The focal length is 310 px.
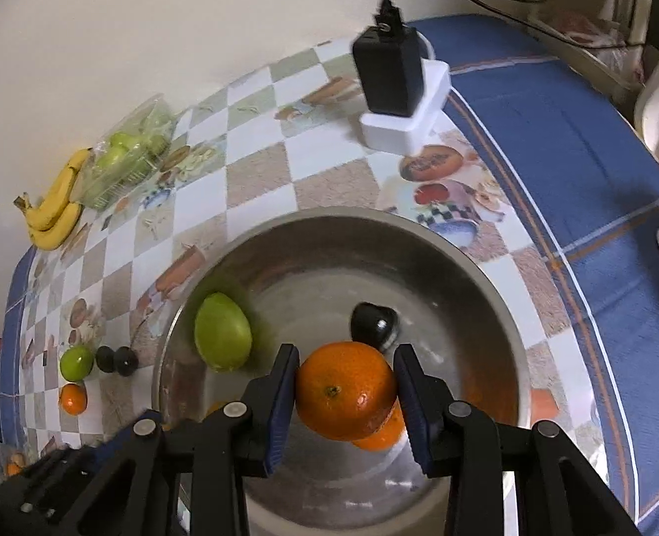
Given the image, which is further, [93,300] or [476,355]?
[93,300]

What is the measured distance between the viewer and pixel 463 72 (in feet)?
0.835

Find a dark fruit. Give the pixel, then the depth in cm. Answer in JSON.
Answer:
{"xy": [373, 322], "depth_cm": 16.4}

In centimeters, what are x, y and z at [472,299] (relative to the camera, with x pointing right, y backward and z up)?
(7.6, -14.9, -1.7)

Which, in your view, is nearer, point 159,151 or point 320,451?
point 320,451

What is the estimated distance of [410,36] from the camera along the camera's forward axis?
0.156 metres

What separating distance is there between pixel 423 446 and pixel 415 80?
220mm

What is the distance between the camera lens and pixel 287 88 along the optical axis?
1.040 feet

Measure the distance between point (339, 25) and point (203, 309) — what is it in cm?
40.6

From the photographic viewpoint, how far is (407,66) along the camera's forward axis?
0.167 meters

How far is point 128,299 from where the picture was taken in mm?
267

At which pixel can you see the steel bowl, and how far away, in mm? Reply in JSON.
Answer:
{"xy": [494, 291], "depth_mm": 139}

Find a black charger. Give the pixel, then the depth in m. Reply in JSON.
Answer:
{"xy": [389, 74], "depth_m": 0.174}

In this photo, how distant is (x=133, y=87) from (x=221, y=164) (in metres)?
0.255

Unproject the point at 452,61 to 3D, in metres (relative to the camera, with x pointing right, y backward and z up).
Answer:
(0.137, -0.266, 0.236)

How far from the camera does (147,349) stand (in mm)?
235

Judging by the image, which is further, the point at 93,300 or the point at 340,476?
the point at 93,300

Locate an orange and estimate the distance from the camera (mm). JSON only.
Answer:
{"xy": [345, 390], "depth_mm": 96}

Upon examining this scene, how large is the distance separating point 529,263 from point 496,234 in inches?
1.20

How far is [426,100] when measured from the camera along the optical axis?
0.210 metres

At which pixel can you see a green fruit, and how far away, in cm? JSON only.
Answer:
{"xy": [221, 338], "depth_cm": 17.8}

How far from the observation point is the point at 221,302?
0.193 meters
